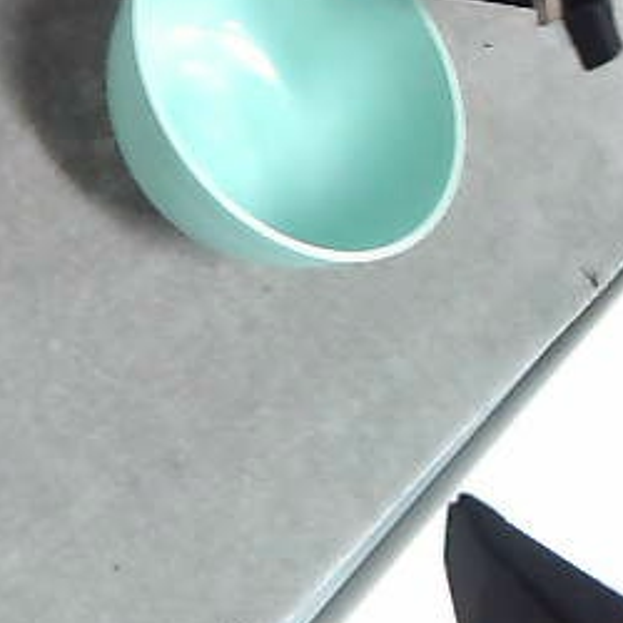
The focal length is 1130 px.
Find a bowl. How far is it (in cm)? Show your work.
Position in the image: (297, 120)
Edge pixels: (108, 79), (457, 79)
Span in pixels = 457 − 108 = 349 px
True span ≈ 11.6 cm
Distance from the camera = focal length × true span ÷ span in pixels = 1130 × 11.6 ÷ 349 = 37.6 cm
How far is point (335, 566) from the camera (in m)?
0.372
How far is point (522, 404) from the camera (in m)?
0.428
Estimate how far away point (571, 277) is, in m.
0.460
